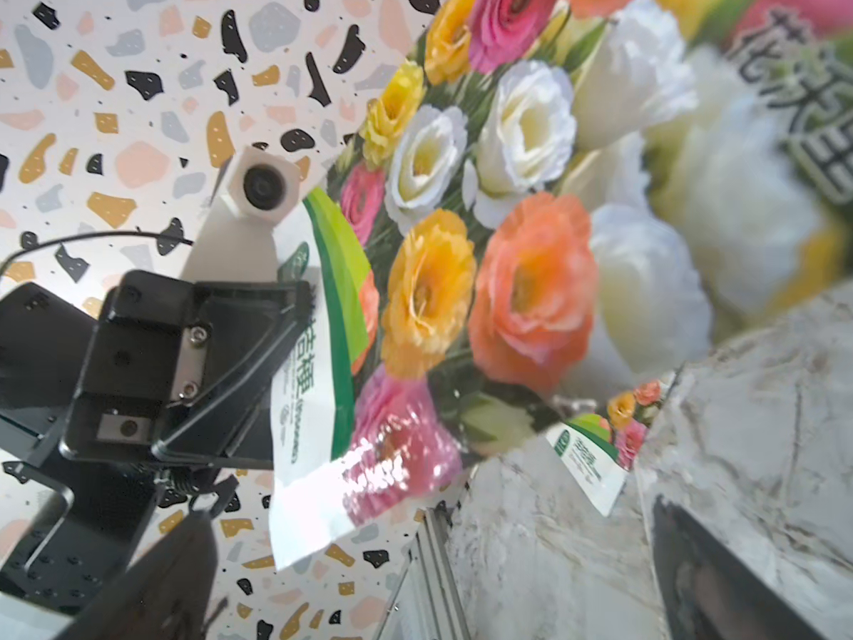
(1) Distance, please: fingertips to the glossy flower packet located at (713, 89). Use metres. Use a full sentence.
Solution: The glossy flower packet located at (713, 89) sits 0.087 metres from the gripper's fingertips.
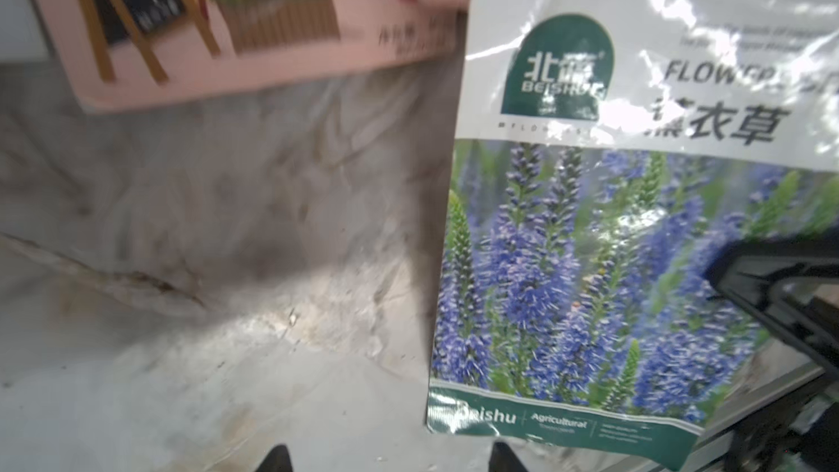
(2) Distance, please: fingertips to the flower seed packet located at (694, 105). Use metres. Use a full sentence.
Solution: The flower seed packet located at (694, 105) sits 0.111 metres from the gripper's fingertips.
